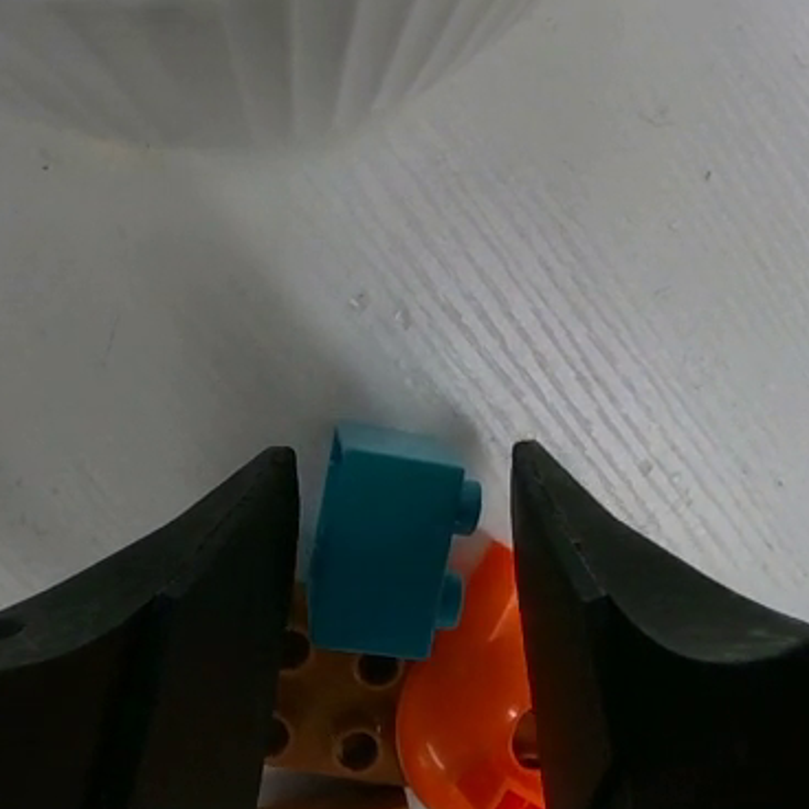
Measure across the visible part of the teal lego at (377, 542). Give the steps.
Real size ≈ 2.1 cm
Edges: (318, 531), (449, 556)
Apparent size = √((449 - 318)² + (556 - 531)²) = 133 px
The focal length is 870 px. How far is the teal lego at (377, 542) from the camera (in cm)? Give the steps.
Depth = focal length · real size / apparent size = 870 · 2.1 / 133 = 13.7 cm
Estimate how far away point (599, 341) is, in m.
0.171
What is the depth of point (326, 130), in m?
0.157
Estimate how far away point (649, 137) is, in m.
0.170
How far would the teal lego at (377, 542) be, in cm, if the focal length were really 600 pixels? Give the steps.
Depth = focal length · real size / apparent size = 600 · 2.1 / 133 = 9.5 cm
